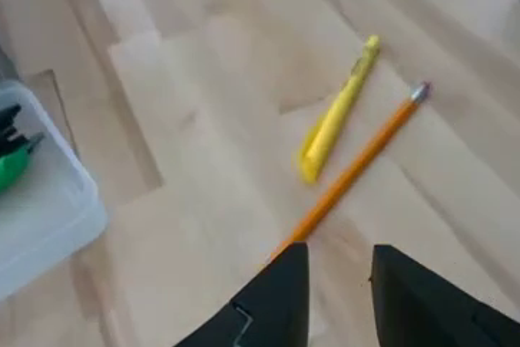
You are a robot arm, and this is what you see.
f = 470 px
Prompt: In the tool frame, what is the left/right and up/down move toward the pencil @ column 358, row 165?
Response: Right by 2.8 cm, then down by 3.4 cm

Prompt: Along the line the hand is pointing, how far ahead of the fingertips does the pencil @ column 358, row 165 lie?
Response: 18.2 cm

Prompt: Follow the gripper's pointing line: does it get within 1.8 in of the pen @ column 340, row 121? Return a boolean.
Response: True

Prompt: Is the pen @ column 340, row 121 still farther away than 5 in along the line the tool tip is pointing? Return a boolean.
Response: True

